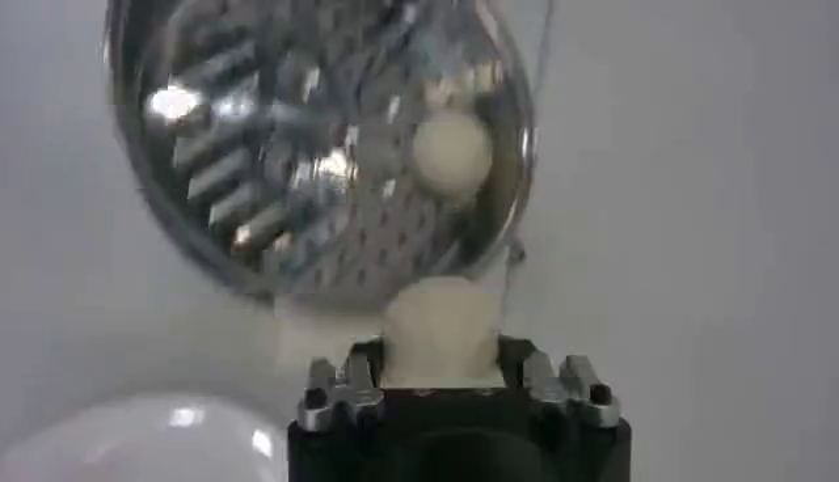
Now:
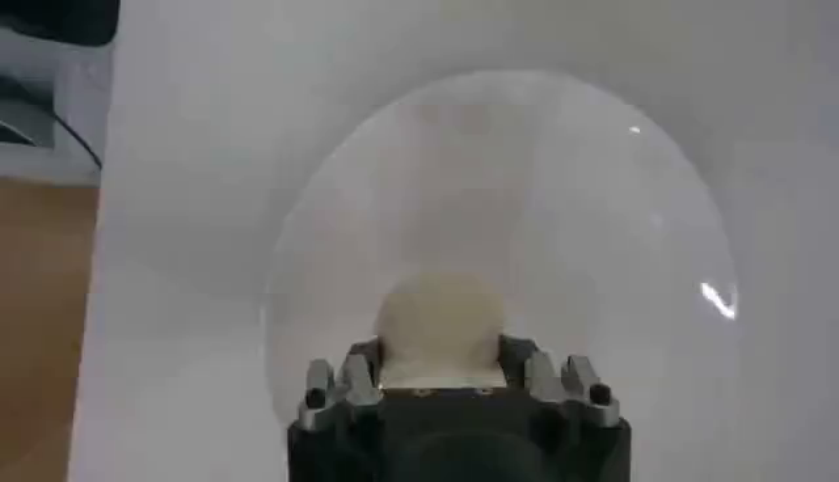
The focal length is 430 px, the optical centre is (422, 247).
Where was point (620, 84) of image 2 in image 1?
[267, 380]
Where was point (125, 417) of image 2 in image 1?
out of view
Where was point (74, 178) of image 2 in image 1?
out of view
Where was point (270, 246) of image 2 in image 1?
out of view
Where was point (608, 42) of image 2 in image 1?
[262, 351]
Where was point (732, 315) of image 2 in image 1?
out of view
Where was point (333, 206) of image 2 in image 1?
out of view
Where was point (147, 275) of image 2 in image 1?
out of view
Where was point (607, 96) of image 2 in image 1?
[234, 406]
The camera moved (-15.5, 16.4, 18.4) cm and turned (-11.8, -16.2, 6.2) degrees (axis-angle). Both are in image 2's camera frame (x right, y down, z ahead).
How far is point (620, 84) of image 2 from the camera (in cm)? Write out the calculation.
In image 1: (267, 380)
Lens distortion: small
Without the rotation = (267, 380) rotated by (11.8, 16.2, -6.2) degrees = (408, 291)
Parallax in x = 408 - 620 = -212 px
Pixels from centre = 408 - 422 = -14 px
Depth = (focal length * move right - pixels from centre * move ahead) / parallax = (430 * (-15.5) - (-14) * 18.4) / (-212) = (-6665 - (-257.6)) / (-212) = -6407.4 / (-212) = 30.2 cm
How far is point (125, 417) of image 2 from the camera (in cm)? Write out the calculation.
In image 1: out of view, so can't triangulate
Estimated depth ≈ 24.4 cm
